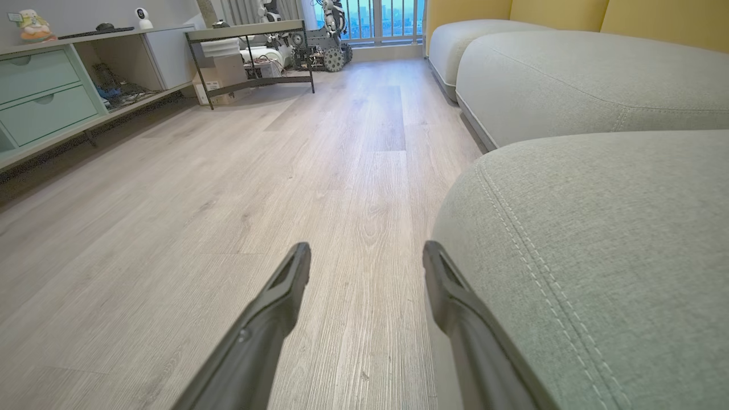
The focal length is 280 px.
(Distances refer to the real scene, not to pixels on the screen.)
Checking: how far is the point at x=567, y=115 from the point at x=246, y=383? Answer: about 63.5 centimeters
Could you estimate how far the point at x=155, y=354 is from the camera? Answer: about 51.5 centimeters
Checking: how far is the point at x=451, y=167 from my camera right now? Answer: about 100.5 centimeters
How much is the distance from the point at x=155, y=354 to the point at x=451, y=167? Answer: about 93.9 centimeters
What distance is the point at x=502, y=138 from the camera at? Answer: about 80.6 centimeters
